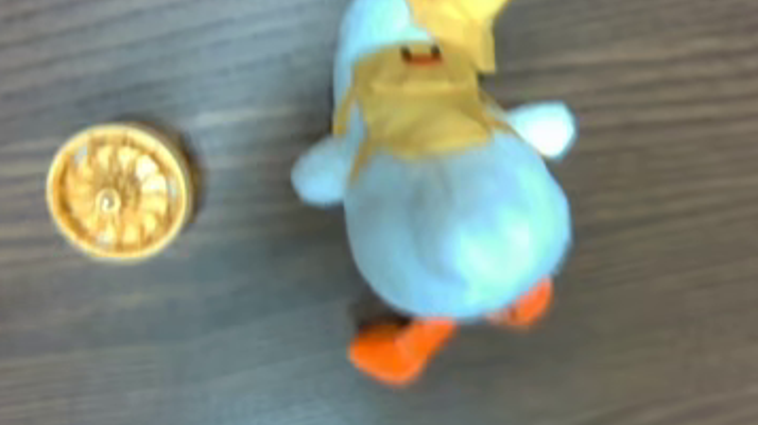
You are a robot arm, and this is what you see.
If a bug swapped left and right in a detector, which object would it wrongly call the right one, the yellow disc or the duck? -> The yellow disc
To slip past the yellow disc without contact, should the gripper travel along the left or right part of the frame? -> Right
